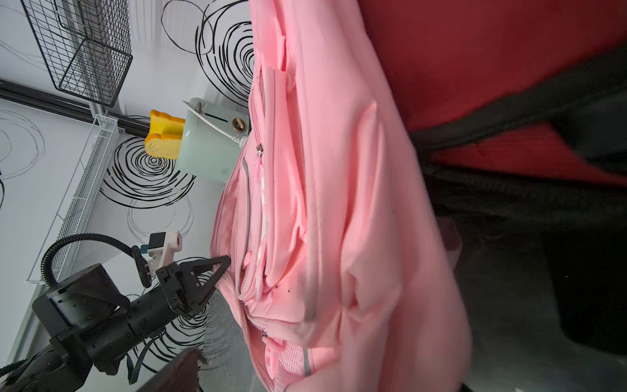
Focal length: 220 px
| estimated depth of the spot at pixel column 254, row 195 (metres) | 0.293 |
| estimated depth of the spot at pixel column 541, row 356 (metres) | 0.104 |
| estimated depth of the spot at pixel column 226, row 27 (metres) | 0.513 |
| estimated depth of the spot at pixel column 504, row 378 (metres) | 0.112 |
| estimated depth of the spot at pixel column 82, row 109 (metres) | 0.625 |
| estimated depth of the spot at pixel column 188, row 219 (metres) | 0.692 |
